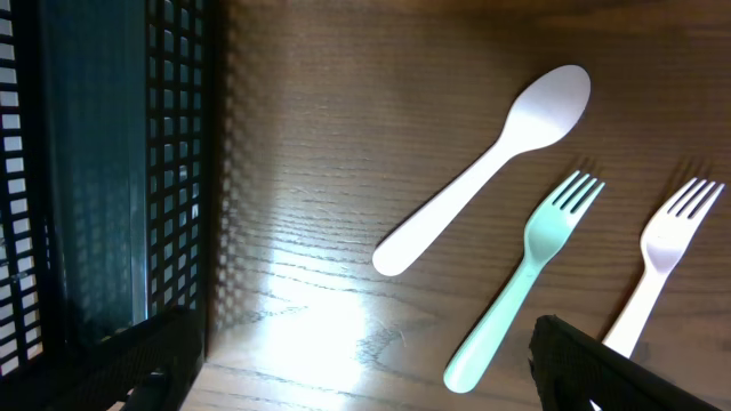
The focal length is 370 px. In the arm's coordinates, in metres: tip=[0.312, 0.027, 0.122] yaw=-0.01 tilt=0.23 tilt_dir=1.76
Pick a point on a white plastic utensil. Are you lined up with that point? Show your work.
White plastic utensil: at (674, 224)
Going straight down, the gripper lands at: (373, 216)
Error right in the picture ≈ 0.174 m
Error up in the picture ≈ 0.000 m
Picture right, in the arm's axes = (cos(yaw), sin(yaw)) = (cos(-0.01), sin(-0.01)) = (1.000, -0.010)
Picture up, in the arm's axes = (-sin(yaw), cos(yaw)) = (0.010, 1.000)
Move = error right · picture right + error up · picture up = 0.174 · (1.000, -0.010) + 0.000 · (0.010, 1.000) = (0.174, -0.002) m
New position = tip + move = (0.312, 0.027) + (0.174, -0.002) = (0.486, 0.025) m
Distance to move = √(0.174² + (-0.002)²) = 0.174 m
Lined up (within 0.02 m)? 0.174 ≥ 0.02, so no
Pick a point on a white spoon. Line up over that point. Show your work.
White spoon: at (549, 104)
Going straight down, the gripper lands at: (373, 216)
Error right in the picture ≈ 0.095 m
Error up in the picture ≈ 0.067 m
Picture right, in the arm's axes = (cos(yaw), sin(yaw)) = (cos(-0.01), sin(-0.01)) = (1.000, -0.010)
Picture up, in the arm's axes = (-sin(yaw), cos(yaw)) = (0.010, 1.000)
Move = error right · picture right + error up · picture up = 0.095 · (1.000, -0.010) + 0.067 · (0.010, 1.000) = (0.096, 0.066) m
New position = tip + move = (0.312, 0.027) + (0.096, 0.066) = (0.408, 0.093) m
Distance to move = √(0.096² + 0.066²) = 0.116 m
Lined up already (within 0.02 m)? 0.116 ≥ 0.02, so no
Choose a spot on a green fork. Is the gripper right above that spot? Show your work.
Green fork: at (556, 216)
Going straight down, the gripper lands at: (373, 216)
Error right in the picture ≈ 0.107 m
Error up in the picture ≈ 0.003 m
Picture right, in the arm's axes = (cos(yaw), sin(yaw)) = (cos(-0.01), sin(-0.01)) = (1.000, -0.010)
Picture up, in the arm's axes = (-sin(yaw), cos(yaw)) = (0.010, 1.000)
Move = error right · picture right + error up · picture up = 0.107 · (1.000, -0.010) + 0.003 · (0.010, 1.000) = (0.107, 0.002) m
New position = tip + move = (0.312, 0.027) + (0.107, 0.002) = (0.419, 0.029) m
Distance to move = √(0.107² + 0.002²) = 0.107 m
Lined up (within 0.02 m)? 0.107 ≥ 0.02, so no
